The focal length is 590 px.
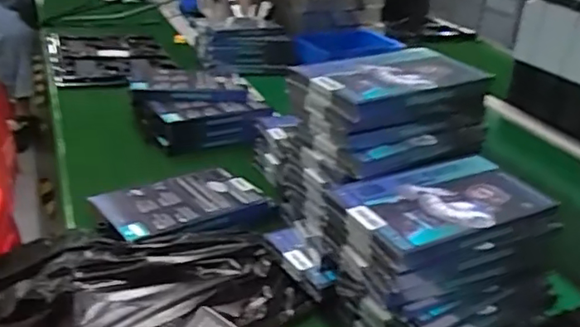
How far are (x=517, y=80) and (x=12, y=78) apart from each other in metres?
2.053

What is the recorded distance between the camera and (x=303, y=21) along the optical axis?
121.2 centimetres

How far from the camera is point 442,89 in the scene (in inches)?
20.20

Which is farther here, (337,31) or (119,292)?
(337,31)

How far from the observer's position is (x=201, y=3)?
1.386 metres

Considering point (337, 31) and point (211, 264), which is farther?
point (337, 31)

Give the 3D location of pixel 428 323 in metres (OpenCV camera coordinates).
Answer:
(0.104, 0.120, 0.447)

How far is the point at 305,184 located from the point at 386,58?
145 millimetres

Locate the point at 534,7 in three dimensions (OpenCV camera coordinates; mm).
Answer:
(423, -269, 1031)

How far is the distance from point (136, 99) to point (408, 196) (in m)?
0.540

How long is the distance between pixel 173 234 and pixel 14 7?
7.621ft

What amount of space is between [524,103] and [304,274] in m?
0.734

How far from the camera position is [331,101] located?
488 mm

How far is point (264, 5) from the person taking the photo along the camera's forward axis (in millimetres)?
1179

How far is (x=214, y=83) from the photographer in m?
0.883

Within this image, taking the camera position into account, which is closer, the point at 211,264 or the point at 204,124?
the point at 211,264

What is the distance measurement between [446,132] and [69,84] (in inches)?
28.45

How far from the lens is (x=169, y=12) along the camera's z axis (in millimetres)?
1461

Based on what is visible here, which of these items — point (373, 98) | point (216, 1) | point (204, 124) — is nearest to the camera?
point (373, 98)

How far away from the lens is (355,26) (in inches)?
48.80

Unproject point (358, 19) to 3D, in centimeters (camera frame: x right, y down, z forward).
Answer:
(14.2, -29.8, 123.3)

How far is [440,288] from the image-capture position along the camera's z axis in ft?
1.448

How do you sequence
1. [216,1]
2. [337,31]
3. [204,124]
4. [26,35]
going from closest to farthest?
[204,124] < [337,31] < [216,1] < [26,35]
